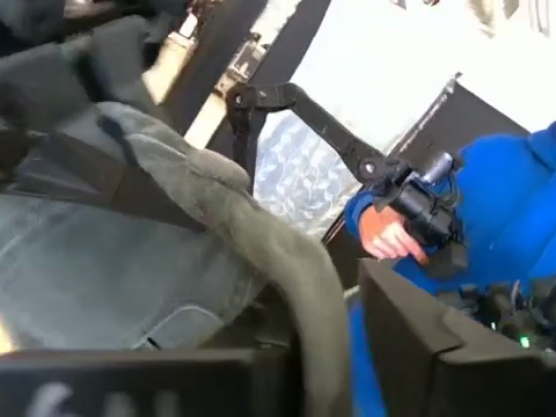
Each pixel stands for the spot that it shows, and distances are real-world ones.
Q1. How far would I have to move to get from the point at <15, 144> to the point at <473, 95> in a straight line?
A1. 7.2 ft

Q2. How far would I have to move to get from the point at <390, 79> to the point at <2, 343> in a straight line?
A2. 7.1 ft

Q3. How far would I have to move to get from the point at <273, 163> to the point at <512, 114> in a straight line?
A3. 5.0 ft

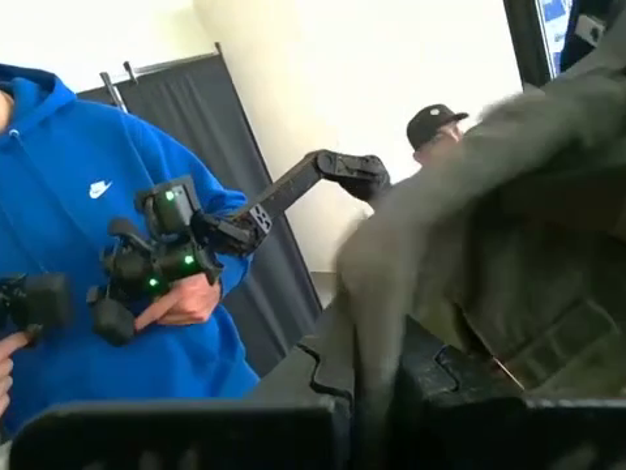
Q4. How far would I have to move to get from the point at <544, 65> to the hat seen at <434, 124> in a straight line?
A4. 2.8 ft

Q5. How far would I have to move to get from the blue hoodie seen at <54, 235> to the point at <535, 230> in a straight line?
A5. 2.3 ft

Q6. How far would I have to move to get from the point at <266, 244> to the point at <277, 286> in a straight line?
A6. 0.8 ft

